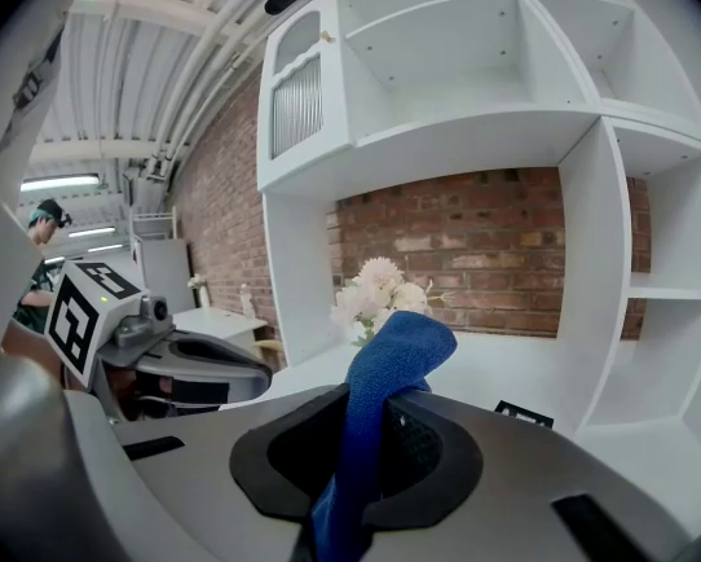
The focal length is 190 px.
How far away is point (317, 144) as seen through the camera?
1.093 feet

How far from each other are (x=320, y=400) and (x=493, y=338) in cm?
51.5

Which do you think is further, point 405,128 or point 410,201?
point 410,201

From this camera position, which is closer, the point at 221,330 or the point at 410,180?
the point at 410,180

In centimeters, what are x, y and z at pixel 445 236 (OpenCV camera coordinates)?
(27.4, -13.1, 52.3)

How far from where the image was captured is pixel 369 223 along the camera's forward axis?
2.141 ft

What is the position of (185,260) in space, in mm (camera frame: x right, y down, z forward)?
(-1806, -230, 1801)

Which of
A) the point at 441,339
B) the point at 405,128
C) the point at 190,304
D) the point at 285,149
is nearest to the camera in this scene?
the point at 441,339

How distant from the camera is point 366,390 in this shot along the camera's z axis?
0.090m

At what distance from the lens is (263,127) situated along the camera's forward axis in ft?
1.390

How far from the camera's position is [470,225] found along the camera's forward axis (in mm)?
479

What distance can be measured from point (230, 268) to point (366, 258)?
1.114 m

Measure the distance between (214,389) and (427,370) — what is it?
0.483ft

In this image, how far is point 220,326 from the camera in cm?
103.2

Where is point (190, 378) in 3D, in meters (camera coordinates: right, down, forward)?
(-0.111, 0.066, 0.105)

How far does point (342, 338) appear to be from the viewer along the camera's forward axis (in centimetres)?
69.8

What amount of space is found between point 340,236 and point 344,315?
1.706 ft

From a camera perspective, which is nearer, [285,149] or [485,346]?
[285,149]

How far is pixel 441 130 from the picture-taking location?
245 millimetres

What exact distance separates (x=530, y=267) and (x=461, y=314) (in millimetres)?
239

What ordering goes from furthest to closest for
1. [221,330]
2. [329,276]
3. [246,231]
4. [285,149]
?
1. [246,231]
2. [221,330]
3. [329,276]
4. [285,149]

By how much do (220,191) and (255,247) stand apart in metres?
0.677

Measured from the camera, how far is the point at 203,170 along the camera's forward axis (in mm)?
1462
